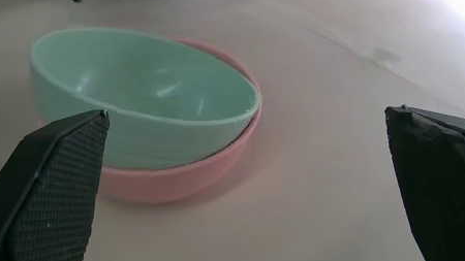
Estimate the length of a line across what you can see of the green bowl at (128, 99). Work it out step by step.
Real span ≈ 12.1 cm
Opposite edges: (34, 90), (255, 112)
Span in the image = √((255 - 34)² + (112 - 90)²) = 222 px
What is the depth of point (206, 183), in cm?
23.8
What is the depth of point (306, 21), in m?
0.446
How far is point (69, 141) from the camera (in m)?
0.078
